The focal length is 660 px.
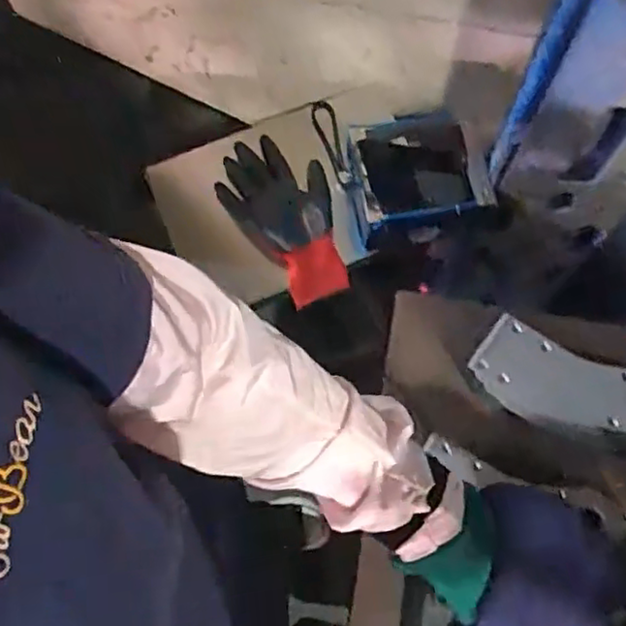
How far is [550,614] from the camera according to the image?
411mm

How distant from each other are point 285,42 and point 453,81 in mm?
223

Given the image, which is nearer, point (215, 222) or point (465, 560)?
point (465, 560)

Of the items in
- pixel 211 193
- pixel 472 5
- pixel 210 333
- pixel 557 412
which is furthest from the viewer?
pixel 211 193

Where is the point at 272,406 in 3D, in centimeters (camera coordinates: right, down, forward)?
(-2.2, 5.2, 36.3)

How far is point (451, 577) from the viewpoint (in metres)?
0.42

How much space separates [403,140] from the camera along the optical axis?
0.78m

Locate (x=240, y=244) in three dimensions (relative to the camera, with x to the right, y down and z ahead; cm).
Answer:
(-8.8, -8.4, 80.5)

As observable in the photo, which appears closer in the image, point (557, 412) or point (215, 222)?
point (557, 412)

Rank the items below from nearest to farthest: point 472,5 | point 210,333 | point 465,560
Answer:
point 210,333 < point 465,560 < point 472,5

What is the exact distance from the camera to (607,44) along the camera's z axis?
514 mm

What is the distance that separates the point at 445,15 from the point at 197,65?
1.126 feet

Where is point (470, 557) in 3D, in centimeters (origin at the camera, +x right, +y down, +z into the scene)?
(10.2, 15.8, 42.0)

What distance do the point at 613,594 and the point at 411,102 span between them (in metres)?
0.67

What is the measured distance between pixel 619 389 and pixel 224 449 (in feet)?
1.18

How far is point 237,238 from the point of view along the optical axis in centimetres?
80.7

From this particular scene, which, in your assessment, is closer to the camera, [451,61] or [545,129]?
[545,129]

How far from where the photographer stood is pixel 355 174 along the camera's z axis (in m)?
0.80

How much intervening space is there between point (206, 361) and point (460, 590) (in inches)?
8.81

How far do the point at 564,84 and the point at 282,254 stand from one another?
0.37m

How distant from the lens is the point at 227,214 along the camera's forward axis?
0.81 metres

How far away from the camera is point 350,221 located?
31.74 inches

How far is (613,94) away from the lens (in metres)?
0.55
